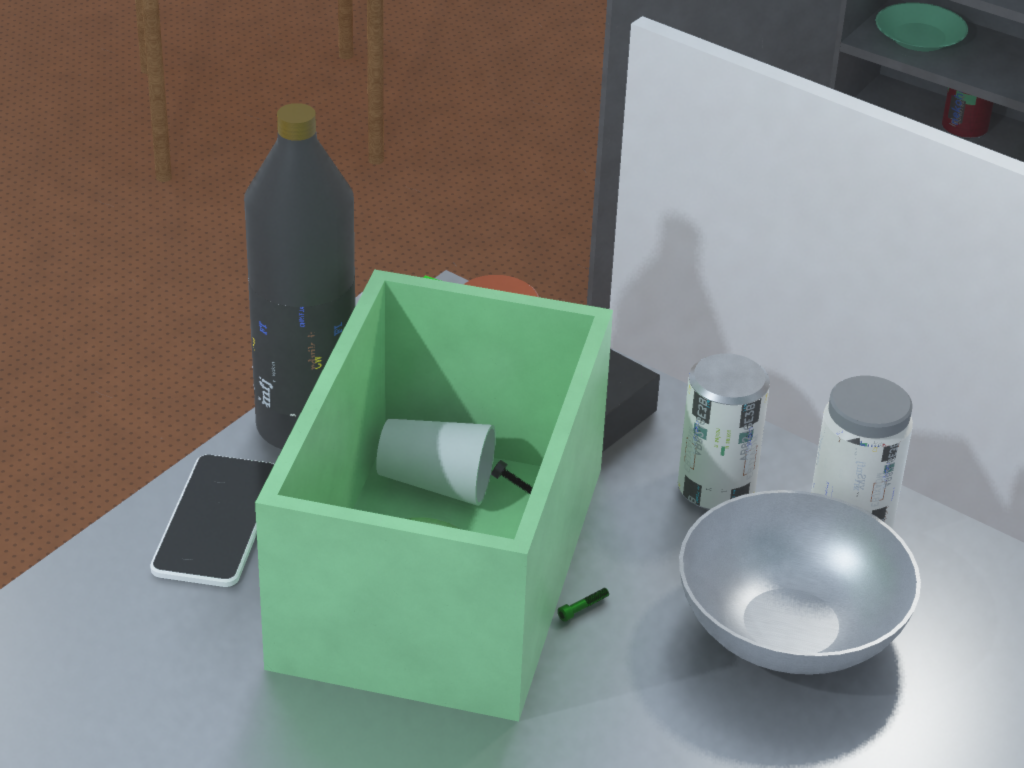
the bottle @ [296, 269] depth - 1.7 m.
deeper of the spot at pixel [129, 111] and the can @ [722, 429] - The spot at pixel [129, 111].
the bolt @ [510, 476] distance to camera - 1.8 m.
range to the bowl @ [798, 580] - 1.7 m.
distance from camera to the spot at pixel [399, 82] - 4.1 m.
